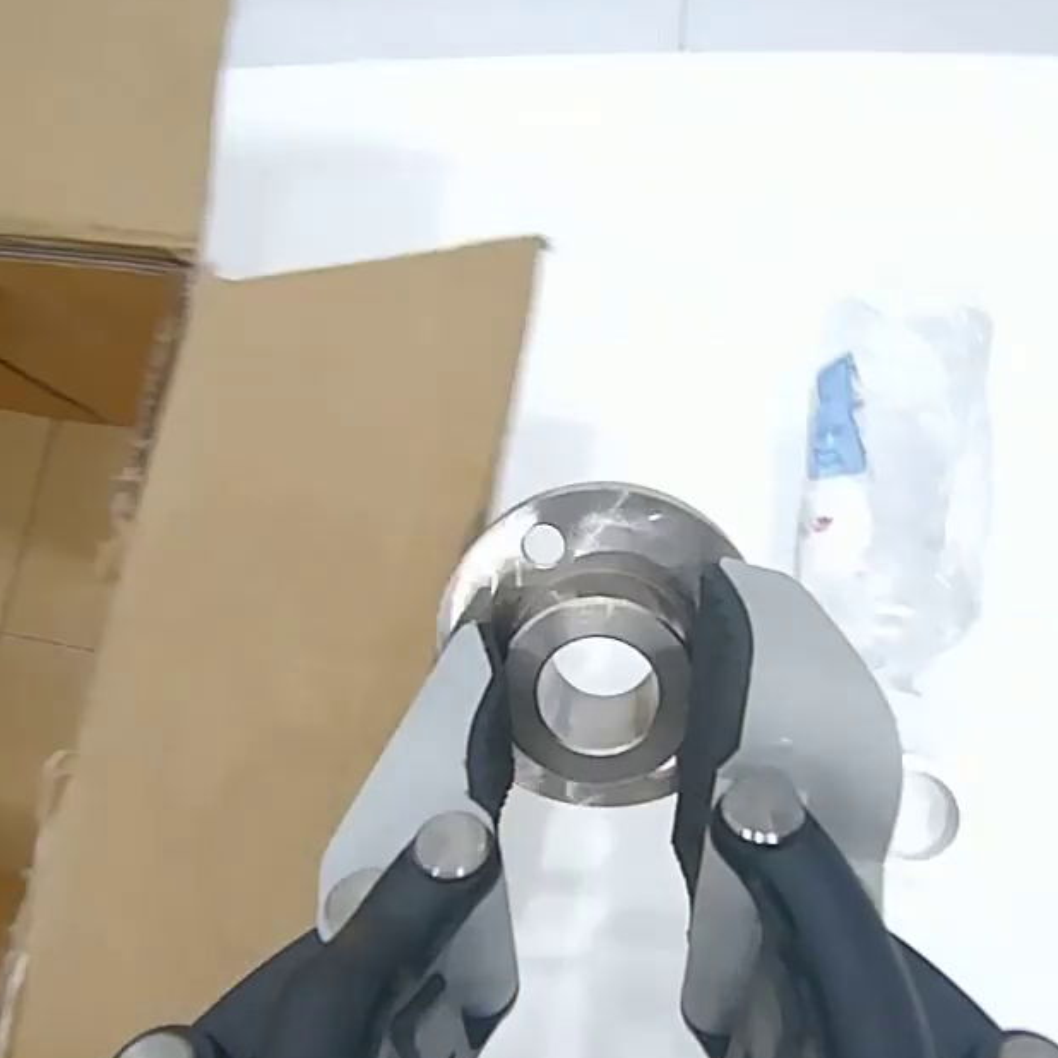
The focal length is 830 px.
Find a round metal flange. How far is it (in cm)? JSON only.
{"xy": [591, 562], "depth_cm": 12.9}
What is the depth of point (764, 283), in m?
0.382
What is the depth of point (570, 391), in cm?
38.2
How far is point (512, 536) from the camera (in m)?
0.132
